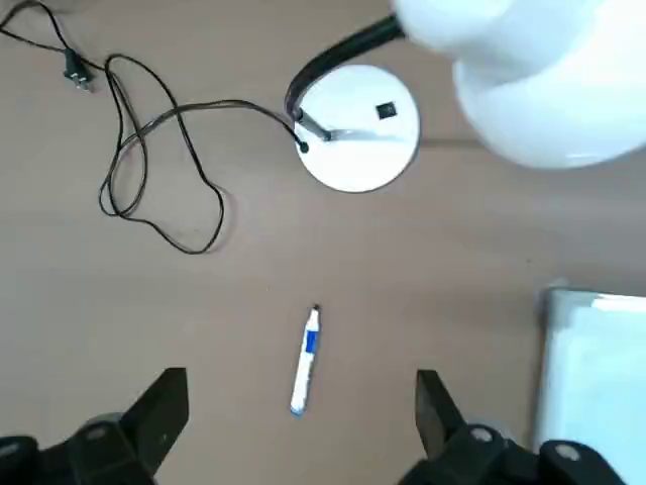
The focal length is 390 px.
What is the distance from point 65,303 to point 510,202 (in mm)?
565

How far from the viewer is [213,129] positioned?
0.468m

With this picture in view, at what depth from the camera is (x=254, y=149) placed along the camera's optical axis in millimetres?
463

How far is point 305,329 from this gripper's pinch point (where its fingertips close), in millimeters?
308

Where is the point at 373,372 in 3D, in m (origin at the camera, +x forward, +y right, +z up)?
(0.461, 0.058, -0.146)

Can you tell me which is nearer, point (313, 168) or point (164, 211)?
point (313, 168)

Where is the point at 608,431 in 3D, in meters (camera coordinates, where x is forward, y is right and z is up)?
(0.423, 0.309, -0.200)

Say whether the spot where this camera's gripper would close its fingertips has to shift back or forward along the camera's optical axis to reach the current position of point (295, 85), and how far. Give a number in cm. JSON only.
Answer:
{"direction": "forward", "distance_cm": 7.9}

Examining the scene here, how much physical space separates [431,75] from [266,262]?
28.2cm

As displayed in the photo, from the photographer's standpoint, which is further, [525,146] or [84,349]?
[84,349]

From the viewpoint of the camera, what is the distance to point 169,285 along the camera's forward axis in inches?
19.27

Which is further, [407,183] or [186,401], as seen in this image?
[407,183]

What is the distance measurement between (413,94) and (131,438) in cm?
42.5

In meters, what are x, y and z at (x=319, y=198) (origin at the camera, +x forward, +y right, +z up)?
(0.456, -0.006, 0.058)

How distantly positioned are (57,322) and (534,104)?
587mm

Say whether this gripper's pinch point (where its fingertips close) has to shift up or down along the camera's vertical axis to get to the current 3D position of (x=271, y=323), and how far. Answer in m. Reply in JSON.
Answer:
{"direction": "down", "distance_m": 0.041}

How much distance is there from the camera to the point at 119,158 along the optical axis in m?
0.487

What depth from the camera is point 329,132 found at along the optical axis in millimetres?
421

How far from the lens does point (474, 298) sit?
44.0 centimetres

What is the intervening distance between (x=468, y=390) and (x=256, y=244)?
0.983ft

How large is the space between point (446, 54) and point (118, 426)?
0.164 metres

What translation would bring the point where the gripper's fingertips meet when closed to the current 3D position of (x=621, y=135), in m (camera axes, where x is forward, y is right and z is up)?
(0.012, 0.137, 0.099)

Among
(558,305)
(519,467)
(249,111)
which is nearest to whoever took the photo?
(519,467)

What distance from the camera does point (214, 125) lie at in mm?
468

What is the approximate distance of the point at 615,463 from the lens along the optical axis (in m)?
0.424

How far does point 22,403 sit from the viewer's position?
52.9 cm

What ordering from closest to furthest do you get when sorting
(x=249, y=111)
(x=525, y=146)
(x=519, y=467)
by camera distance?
1. (x=519, y=467)
2. (x=525, y=146)
3. (x=249, y=111)
